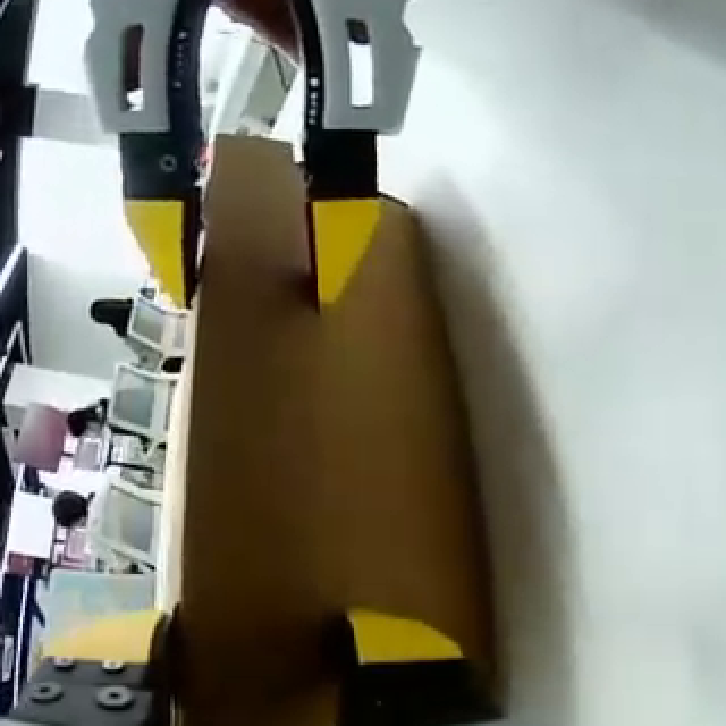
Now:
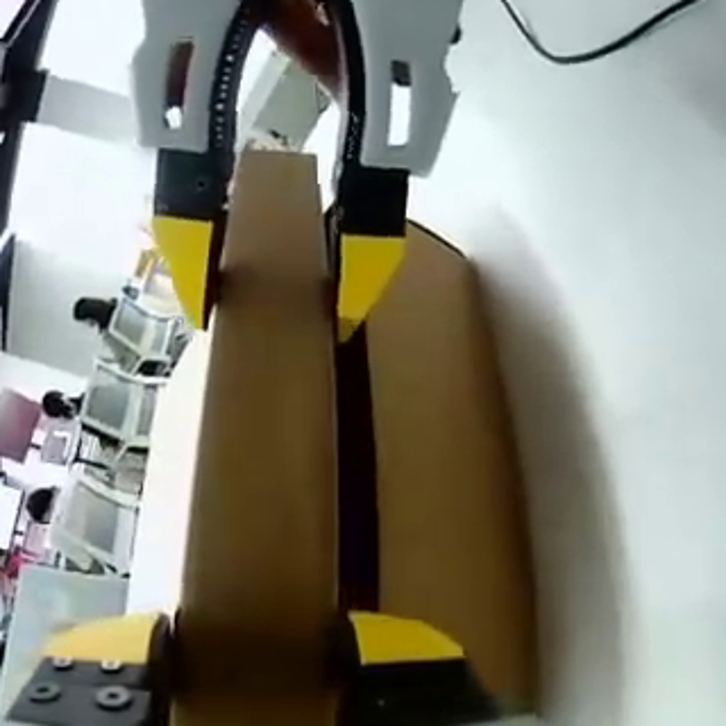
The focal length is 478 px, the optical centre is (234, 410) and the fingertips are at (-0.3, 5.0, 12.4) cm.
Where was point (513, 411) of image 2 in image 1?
[462, 379]
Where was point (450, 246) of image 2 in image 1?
[400, 202]
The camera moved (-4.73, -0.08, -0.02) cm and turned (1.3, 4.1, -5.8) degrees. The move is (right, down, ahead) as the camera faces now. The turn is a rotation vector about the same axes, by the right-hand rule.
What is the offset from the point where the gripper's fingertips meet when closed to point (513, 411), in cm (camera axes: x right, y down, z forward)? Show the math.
Match in image 1: (462, 379)
Lens distortion: too large to triangulate
Depth: about 20.8 cm
Right of the camera: about 13.9 cm
Down from the camera: about 0.1 cm
Offset = (right, down, depth) - fingertips = (13.9, 0.1, 20.8) - (-0.3, 5.0, 12.4) = (14.2, -4.9, 8.4) cm
Would closing now pinch that exact spot? no
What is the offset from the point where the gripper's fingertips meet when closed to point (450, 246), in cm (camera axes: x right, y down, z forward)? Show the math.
Match in image 1: (400, 202)
Lens distortion: too large to triangulate
Depth: about 27.5 cm
Right of the camera: about 14.0 cm
Down from the camera: about -10.7 cm
Offset = (right, down, depth) - fingertips = (14.0, -10.7, 27.5) - (-0.3, 5.0, 12.4) = (14.3, -15.7, 15.1) cm
Would closing now pinch that exact spot? no
